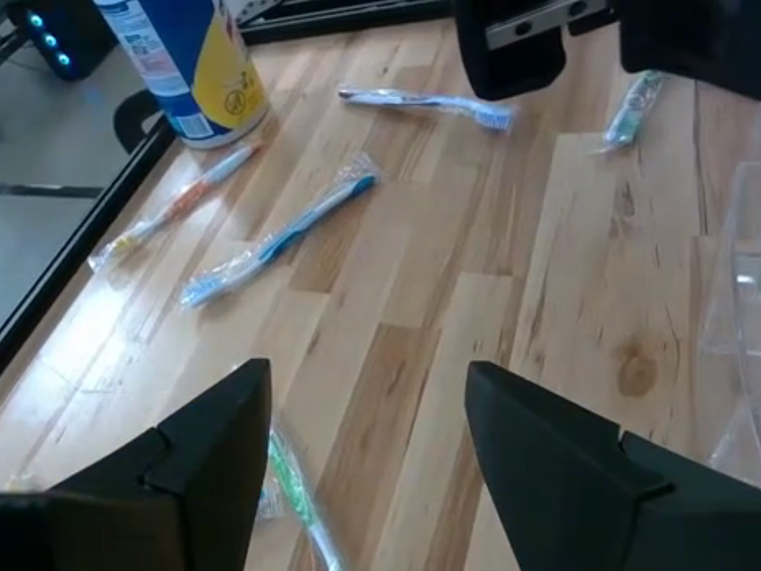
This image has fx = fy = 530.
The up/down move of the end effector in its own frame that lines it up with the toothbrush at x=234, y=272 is 7.2 cm down.
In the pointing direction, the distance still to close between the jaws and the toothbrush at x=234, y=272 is 31.6 cm.
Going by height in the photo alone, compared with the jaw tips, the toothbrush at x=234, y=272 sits higher.
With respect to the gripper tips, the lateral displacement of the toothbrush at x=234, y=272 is 8.0 cm left.
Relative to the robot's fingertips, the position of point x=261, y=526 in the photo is lower.
